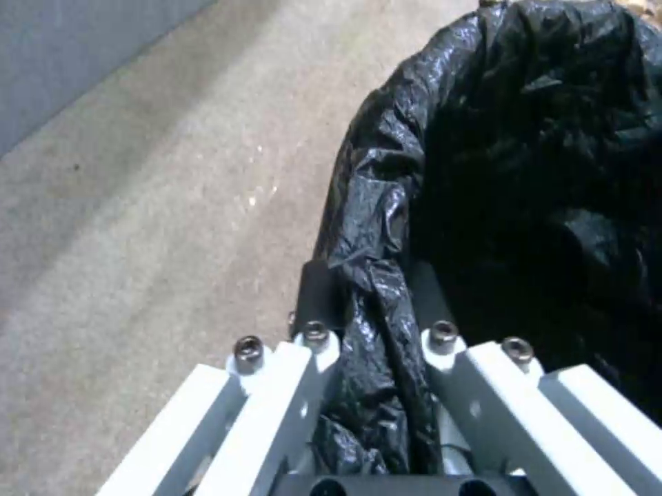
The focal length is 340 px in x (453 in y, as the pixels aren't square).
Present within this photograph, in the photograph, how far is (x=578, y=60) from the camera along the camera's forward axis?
0.156 meters

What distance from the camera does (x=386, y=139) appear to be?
118 mm

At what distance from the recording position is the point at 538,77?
159 millimetres

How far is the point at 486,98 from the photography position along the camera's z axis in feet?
0.520

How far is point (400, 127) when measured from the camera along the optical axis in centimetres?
12.0

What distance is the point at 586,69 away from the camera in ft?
0.518

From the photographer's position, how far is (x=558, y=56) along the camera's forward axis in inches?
6.08
